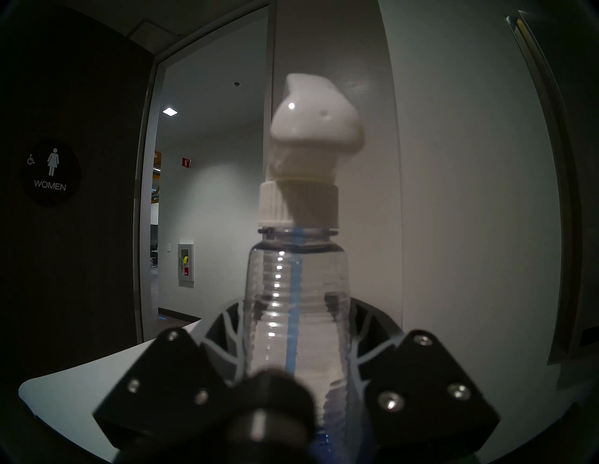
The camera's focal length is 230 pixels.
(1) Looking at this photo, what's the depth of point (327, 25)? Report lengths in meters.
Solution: That's 0.721 meters.
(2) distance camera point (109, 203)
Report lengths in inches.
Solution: Looks like 41.2 inches.
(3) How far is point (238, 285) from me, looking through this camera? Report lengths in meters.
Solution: Roughly 2.822 meters from the viewpoint.
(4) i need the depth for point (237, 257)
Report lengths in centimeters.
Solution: I'd say 282.3 centimeters.
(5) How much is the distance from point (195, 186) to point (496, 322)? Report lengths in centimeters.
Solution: Roughly 342.6 centimeters.
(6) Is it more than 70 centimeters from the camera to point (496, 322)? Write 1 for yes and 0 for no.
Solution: 0
